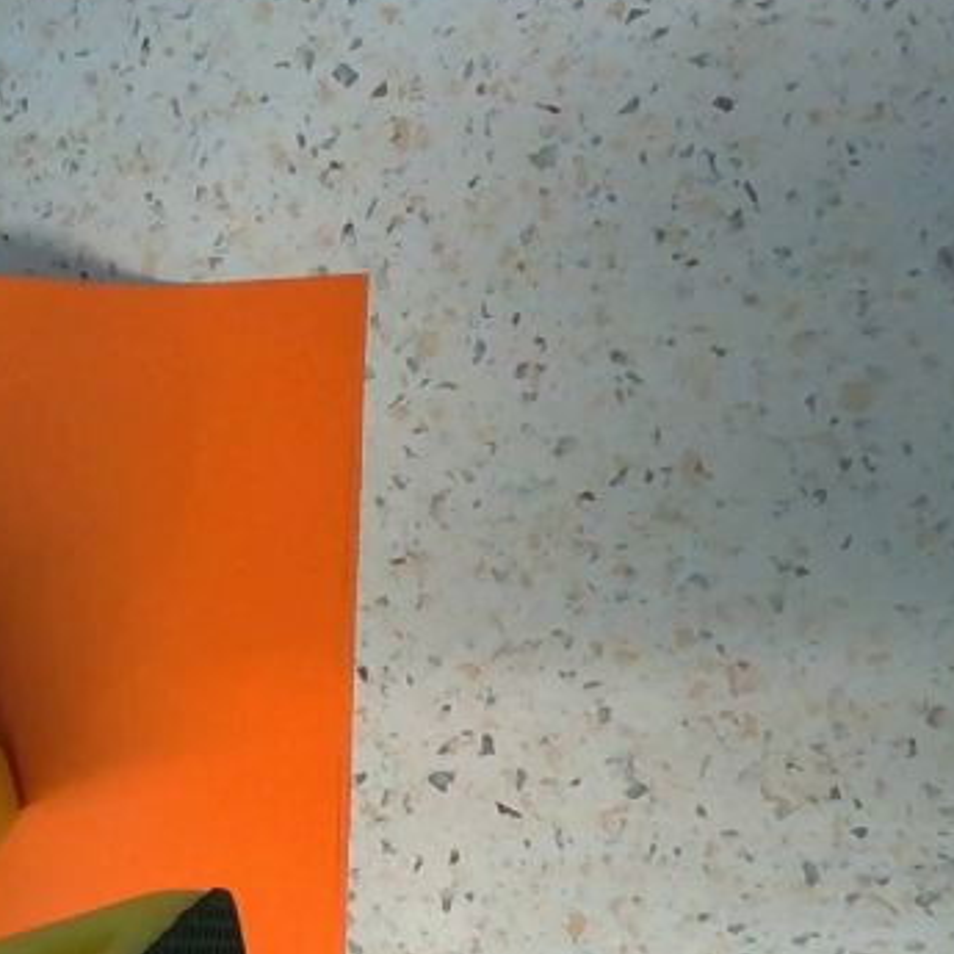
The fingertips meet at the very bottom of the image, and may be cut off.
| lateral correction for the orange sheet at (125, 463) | left |
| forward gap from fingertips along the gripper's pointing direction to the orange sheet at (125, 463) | 107 mm |
